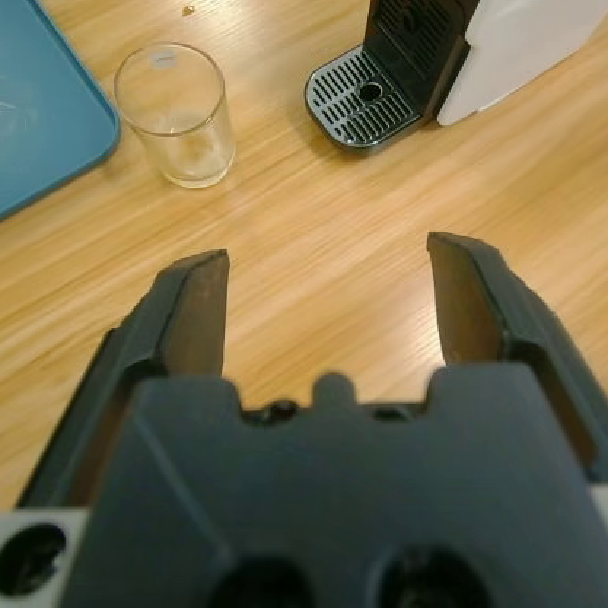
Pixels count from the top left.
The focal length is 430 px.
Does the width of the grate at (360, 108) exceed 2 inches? Yes
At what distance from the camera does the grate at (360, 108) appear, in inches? 14.1 inches
